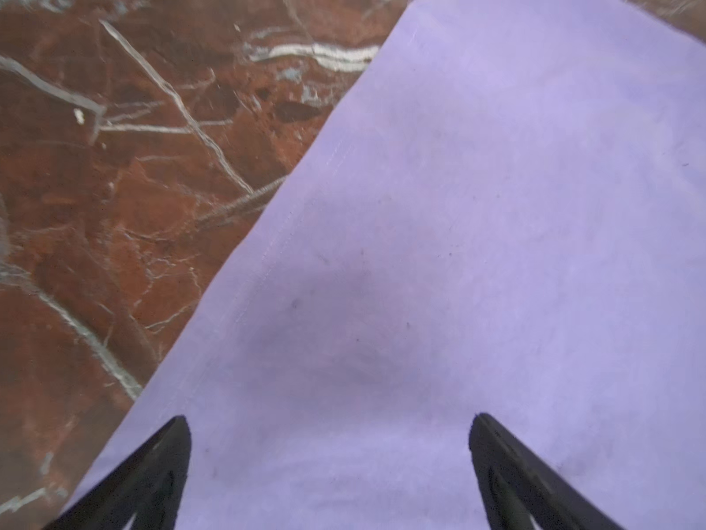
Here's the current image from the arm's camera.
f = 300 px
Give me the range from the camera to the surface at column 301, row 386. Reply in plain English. That's 14.4 centimetres.
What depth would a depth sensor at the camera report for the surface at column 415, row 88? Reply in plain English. Approximately 19.3 centimetres.
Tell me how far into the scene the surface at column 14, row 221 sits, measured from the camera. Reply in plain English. Around 13.9 centimetres.
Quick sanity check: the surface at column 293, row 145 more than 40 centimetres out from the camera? no
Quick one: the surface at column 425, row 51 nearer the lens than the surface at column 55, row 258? no
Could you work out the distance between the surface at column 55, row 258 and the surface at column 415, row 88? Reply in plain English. roughly 22.2 centimetres
